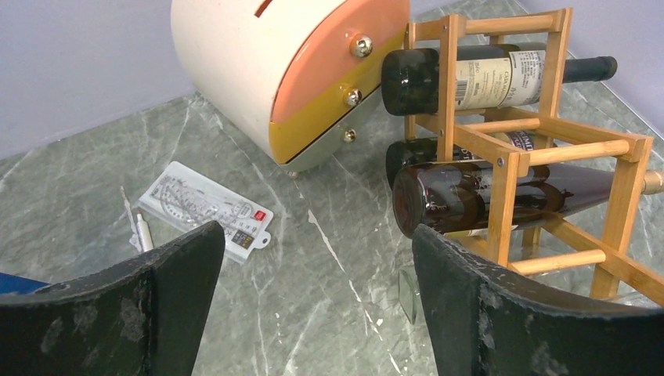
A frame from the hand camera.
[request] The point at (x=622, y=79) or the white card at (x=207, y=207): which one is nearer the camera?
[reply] the white card at (x=207, y=207)
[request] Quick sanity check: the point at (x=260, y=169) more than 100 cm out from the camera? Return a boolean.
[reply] false
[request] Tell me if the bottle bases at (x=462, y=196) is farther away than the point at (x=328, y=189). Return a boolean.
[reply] false
